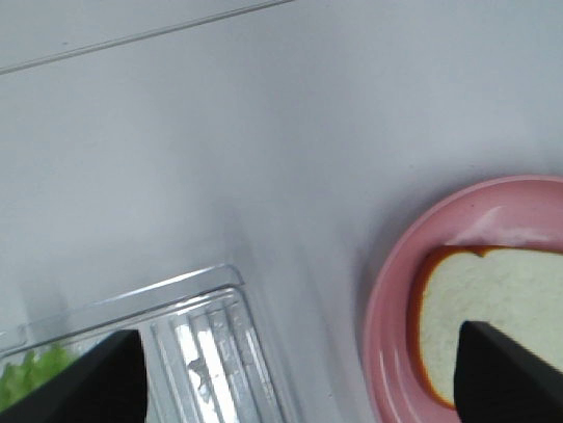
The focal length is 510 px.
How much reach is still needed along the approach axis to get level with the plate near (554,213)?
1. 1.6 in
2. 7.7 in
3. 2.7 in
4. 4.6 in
2
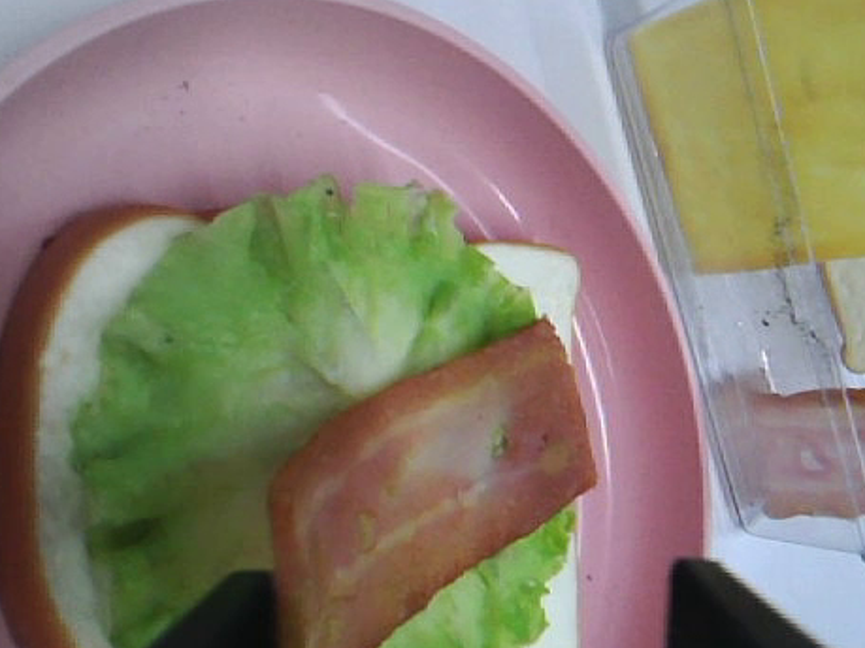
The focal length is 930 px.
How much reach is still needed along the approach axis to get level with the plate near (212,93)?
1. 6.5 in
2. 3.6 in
2
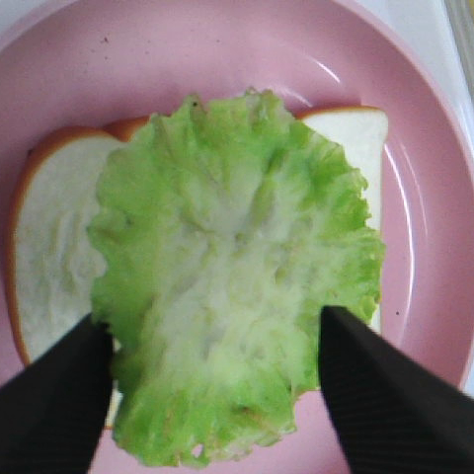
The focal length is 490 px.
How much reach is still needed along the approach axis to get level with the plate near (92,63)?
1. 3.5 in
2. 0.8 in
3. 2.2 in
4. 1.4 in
3
